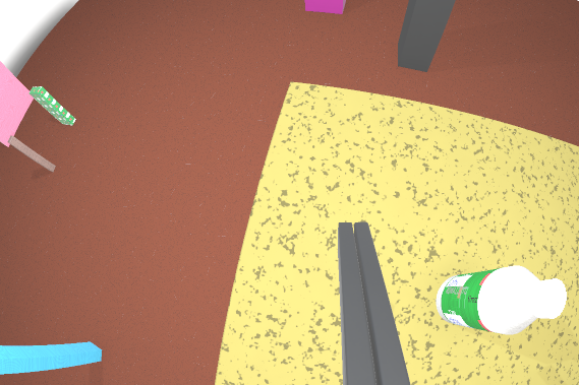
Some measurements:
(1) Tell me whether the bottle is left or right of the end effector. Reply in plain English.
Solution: Right!
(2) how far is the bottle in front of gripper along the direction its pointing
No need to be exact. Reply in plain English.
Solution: Around 4cm forward.
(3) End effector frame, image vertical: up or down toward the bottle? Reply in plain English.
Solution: Move down in the image.
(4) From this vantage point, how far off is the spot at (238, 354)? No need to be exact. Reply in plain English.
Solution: Close to 26cm.
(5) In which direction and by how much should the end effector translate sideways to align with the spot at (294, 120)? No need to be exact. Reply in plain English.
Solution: Around 6cm to the left.
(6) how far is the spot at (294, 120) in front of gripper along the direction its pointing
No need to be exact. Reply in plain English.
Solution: 29cm or so.
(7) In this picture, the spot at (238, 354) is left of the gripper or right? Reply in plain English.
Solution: Left.
